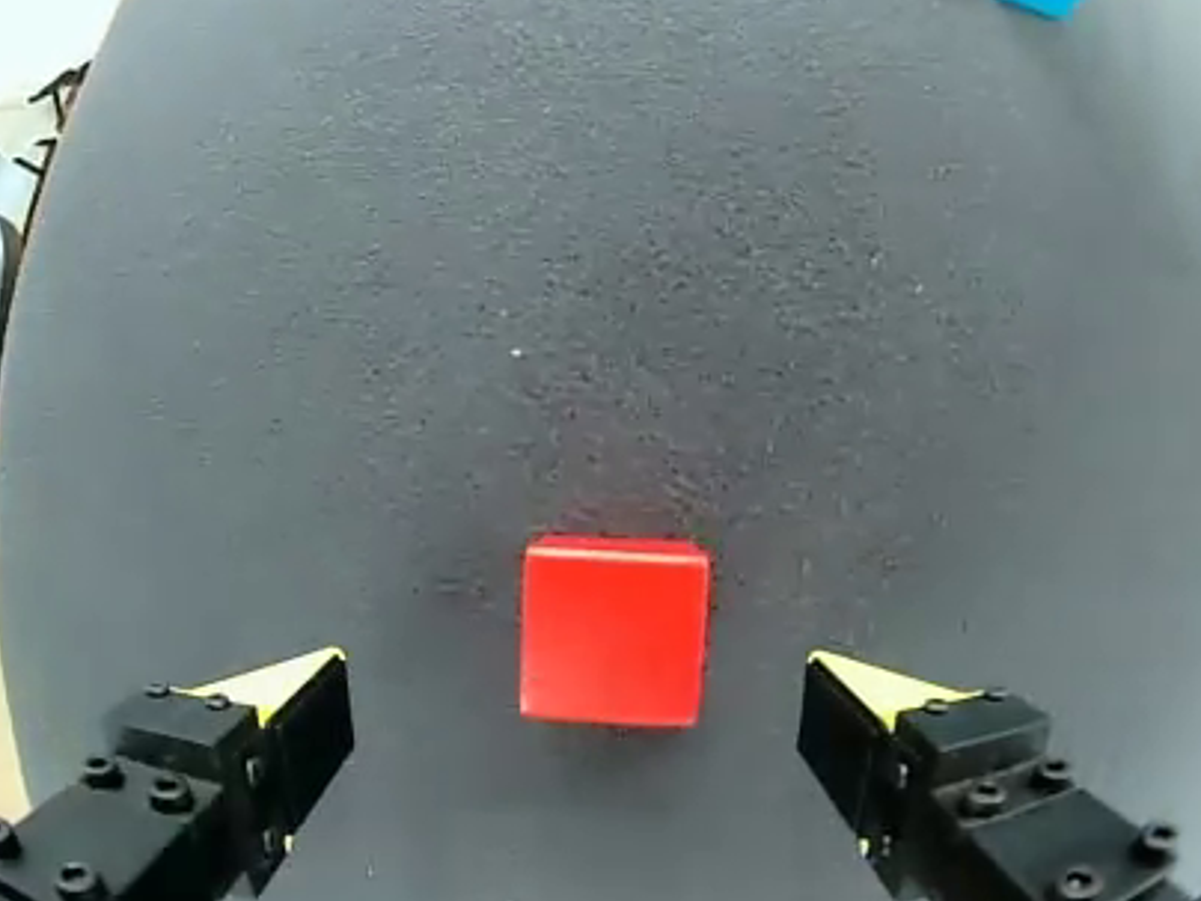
<question>Set the gripper width for the red cube at pixel (610, 631): how wide is it?</question>
<answer>The real width of the red cube at pixel (610, 631) is roughly 3.2 centimeters.</answer>
